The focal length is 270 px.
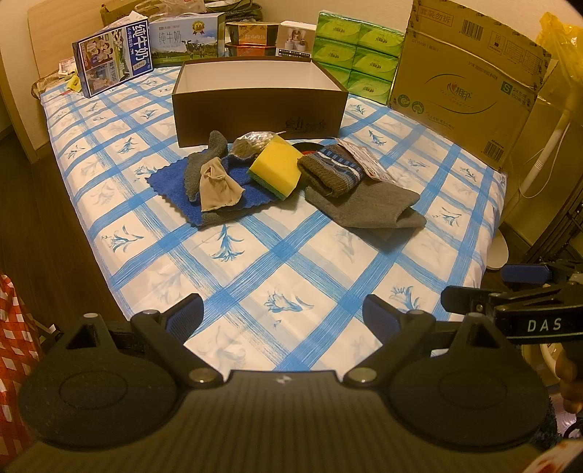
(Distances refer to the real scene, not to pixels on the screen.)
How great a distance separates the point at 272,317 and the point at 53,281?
1101 mm

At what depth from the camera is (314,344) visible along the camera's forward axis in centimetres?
29.4

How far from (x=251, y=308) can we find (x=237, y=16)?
5.251 feet

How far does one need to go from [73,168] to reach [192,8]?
118.1cm

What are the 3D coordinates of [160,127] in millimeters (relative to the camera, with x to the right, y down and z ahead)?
(-284, -238, 550)

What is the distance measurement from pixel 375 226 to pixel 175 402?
1.164ft

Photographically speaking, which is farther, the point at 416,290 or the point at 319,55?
the point at 319,55

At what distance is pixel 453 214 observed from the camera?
1.499ft

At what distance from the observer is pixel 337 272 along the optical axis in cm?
36.0

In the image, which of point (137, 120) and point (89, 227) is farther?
point (137, 120)

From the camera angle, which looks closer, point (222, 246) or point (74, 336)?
point (74, 336)

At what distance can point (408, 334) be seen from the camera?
0.253 feet

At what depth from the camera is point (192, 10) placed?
1019mm

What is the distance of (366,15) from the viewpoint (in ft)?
3.26

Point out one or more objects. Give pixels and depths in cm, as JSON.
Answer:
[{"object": "yellow sponge", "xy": [276, 165], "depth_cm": 39.1}, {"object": "blue cloth", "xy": [175, 185], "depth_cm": 41.0}, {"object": "open brown box", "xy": [255, 112], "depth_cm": 48.3}, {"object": "grey sock", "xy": [204, 160], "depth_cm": 44.6}, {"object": "bed", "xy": [255, 276], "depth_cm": 34.4}, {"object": "beige stocking", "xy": [218, 185], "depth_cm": 36.8}]

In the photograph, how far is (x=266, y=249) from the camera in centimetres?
37.2

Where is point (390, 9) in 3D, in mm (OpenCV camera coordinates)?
(506, -1056, 892)

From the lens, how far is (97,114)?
598 millimetres
